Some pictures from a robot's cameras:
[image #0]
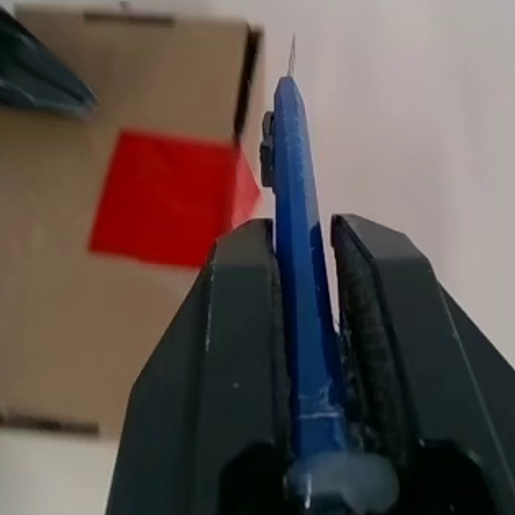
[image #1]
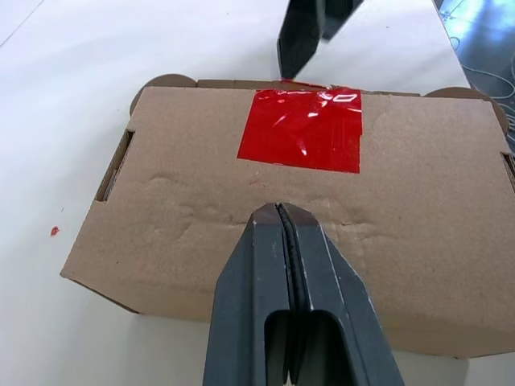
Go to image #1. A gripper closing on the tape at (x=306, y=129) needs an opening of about 0.044 m.
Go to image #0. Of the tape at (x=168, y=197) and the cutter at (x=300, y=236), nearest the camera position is the cutter.
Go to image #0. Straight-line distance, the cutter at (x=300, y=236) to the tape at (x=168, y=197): 0.128 m.
